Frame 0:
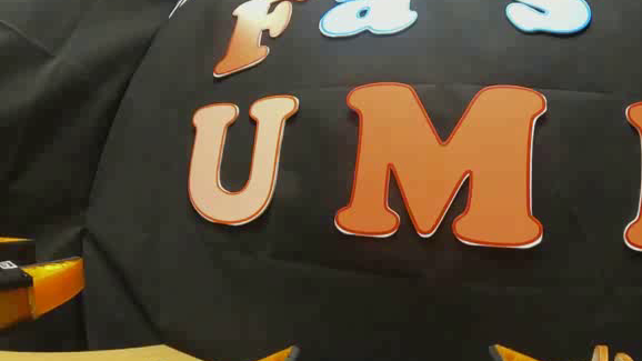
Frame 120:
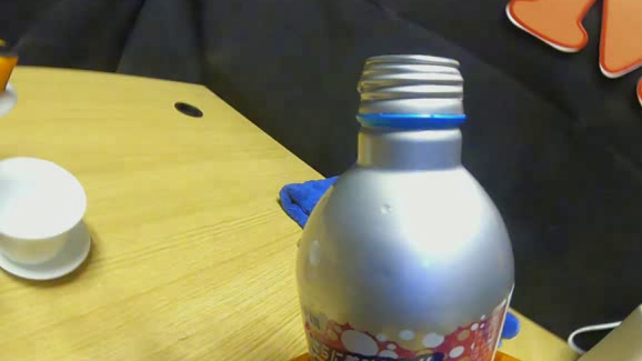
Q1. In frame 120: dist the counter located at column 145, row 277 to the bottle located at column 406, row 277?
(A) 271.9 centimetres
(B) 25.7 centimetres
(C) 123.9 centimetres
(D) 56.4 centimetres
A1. B

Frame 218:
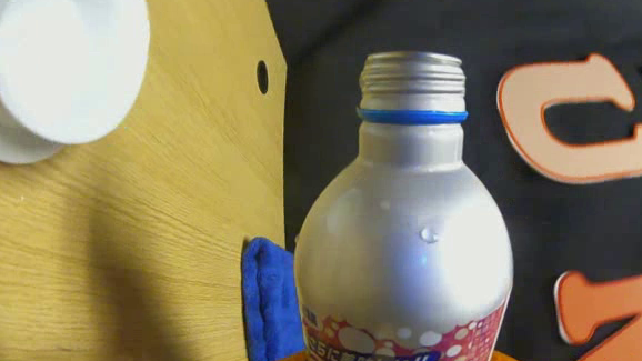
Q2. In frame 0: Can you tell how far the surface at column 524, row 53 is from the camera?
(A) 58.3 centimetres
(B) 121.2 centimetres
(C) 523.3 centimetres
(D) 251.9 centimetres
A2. A

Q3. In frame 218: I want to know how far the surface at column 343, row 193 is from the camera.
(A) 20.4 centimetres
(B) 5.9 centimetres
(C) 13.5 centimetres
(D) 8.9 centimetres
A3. D

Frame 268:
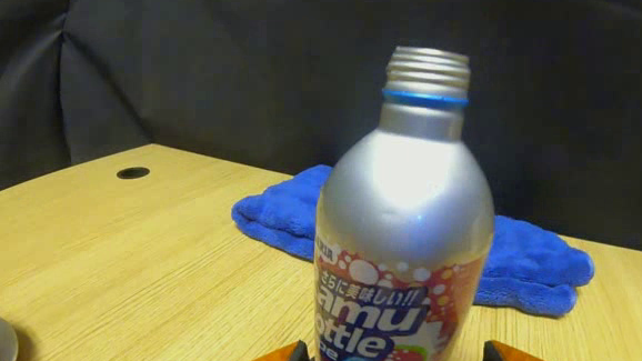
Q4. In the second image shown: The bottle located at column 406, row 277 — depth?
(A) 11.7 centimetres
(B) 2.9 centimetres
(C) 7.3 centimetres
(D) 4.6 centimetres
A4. C

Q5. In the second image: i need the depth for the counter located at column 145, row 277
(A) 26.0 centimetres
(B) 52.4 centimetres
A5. A

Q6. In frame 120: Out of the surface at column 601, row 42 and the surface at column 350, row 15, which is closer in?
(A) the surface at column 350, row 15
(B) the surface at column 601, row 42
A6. B

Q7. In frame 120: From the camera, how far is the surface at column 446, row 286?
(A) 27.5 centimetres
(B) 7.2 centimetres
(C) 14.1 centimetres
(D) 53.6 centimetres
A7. B

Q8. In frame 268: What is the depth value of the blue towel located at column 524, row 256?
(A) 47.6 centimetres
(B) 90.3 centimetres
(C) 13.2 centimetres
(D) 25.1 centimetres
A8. D

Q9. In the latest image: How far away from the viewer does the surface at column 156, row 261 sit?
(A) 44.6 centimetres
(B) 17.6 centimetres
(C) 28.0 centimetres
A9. C

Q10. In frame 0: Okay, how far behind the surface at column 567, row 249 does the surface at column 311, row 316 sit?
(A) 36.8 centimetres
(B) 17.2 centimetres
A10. B

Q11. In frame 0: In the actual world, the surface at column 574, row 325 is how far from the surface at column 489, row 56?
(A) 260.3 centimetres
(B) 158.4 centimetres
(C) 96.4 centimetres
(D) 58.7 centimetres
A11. D

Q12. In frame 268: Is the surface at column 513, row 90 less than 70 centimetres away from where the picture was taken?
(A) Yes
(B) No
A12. A

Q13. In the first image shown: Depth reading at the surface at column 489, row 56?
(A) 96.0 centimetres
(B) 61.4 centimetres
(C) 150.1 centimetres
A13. B

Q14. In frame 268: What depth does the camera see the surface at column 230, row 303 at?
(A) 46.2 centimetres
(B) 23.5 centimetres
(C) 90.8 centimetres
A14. B

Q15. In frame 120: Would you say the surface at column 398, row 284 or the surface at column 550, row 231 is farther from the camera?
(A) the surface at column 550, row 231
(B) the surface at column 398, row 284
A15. A

